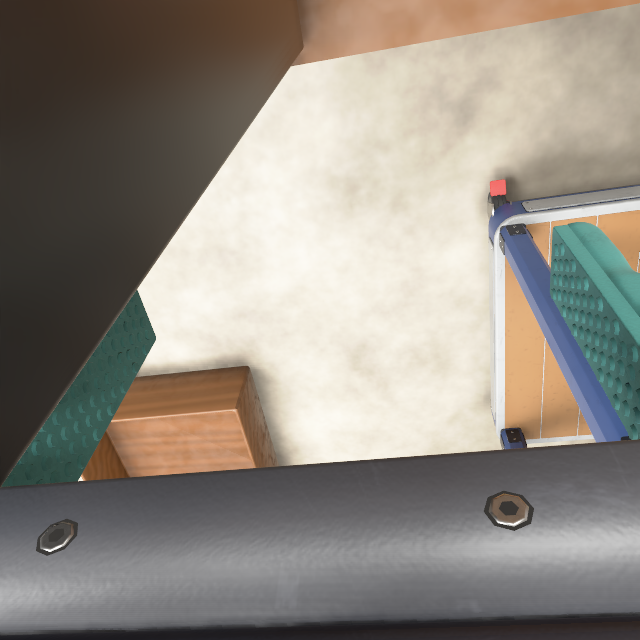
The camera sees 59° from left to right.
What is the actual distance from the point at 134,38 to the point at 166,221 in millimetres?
32

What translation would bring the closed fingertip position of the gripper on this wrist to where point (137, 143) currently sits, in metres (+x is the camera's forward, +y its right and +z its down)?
(-0.057, -0.036, -0.021)

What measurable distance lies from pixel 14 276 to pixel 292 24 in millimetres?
290

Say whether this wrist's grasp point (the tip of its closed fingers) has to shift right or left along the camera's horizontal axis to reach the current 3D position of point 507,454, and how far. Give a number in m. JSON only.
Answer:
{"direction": "right", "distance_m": 0.016}

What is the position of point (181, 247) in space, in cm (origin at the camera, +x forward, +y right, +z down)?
(134.6, -33.3, -17.4)

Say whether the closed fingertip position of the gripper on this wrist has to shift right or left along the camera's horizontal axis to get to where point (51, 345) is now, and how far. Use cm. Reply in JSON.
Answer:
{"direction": "left", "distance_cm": 3.7}

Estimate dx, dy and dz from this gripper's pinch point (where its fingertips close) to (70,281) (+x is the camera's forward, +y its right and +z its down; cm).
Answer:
(-8.0, -3.7, 0.4)

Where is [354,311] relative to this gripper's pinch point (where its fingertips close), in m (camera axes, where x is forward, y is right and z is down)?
(1.259, 0.082, -0.012)

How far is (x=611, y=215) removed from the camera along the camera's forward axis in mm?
1070

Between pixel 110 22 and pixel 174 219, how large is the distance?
0.113 feet

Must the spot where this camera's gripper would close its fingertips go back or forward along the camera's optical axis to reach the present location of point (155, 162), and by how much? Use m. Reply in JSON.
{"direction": "back", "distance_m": 0.050}

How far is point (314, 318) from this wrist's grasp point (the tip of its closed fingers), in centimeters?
127.8

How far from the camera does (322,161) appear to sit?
121.2 centimetres

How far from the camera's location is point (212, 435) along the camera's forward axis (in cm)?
166.4

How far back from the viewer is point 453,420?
1585 millimetres

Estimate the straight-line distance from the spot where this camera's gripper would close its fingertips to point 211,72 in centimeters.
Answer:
6.4

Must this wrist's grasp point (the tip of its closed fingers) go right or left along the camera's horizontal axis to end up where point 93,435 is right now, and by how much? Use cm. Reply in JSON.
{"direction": "left", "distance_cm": 5.6}

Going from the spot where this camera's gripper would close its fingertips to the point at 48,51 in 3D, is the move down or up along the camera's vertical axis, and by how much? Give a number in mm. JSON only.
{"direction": "up", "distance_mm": 25}

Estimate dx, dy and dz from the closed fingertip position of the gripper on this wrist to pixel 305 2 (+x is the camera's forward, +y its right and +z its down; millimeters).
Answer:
(183, -13, -182)

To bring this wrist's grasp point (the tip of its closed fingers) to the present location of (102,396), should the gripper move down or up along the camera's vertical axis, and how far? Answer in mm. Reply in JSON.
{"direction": "down", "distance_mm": 27}
